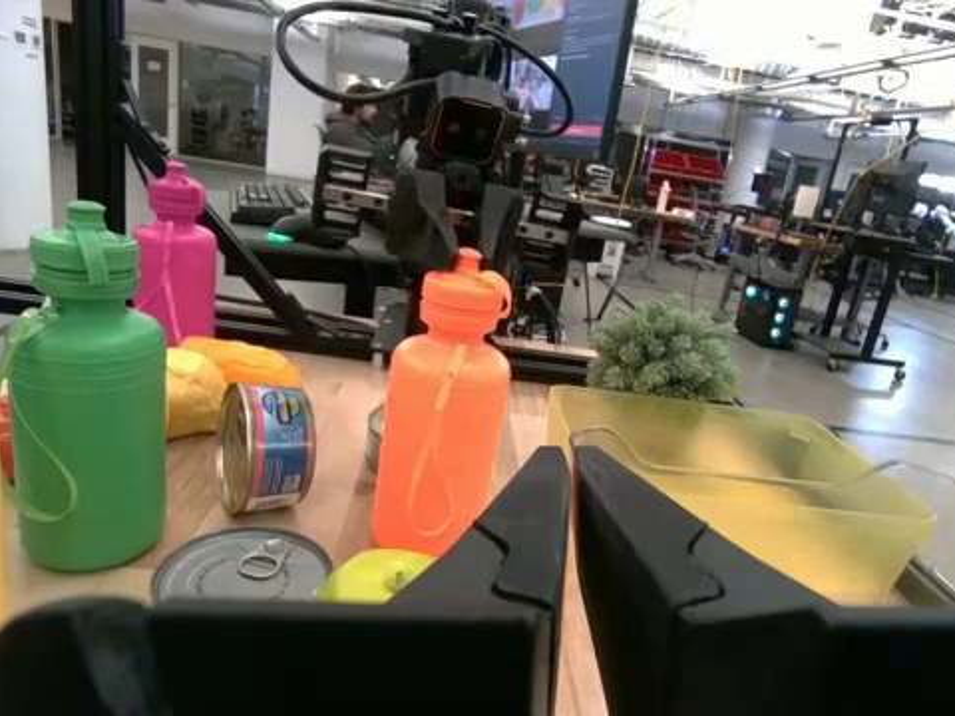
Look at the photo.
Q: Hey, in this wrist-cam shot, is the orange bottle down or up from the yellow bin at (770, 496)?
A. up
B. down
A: A.
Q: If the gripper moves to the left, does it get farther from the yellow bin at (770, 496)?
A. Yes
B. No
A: A.
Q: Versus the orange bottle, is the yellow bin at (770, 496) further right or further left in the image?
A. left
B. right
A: B.
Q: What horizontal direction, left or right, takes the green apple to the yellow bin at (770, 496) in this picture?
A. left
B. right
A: B.
